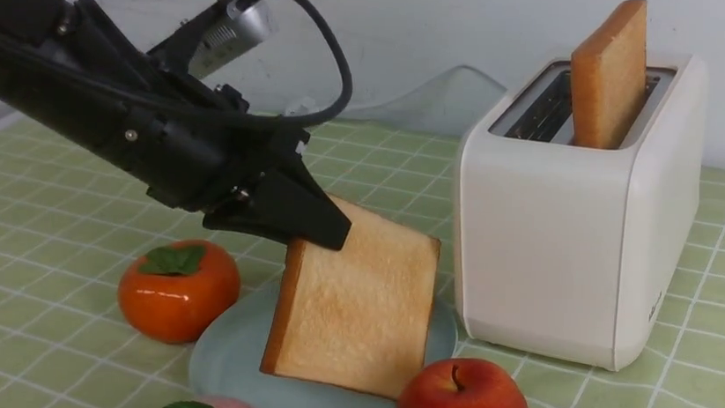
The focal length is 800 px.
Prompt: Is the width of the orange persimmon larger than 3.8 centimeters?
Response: yes

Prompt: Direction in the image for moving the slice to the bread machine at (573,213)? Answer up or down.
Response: up

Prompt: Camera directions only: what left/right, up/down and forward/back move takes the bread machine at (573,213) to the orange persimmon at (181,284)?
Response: left 26.6 centimeters, down 4.2 centimeters, forward 11.4 centimeters

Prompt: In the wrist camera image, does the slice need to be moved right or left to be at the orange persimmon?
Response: left

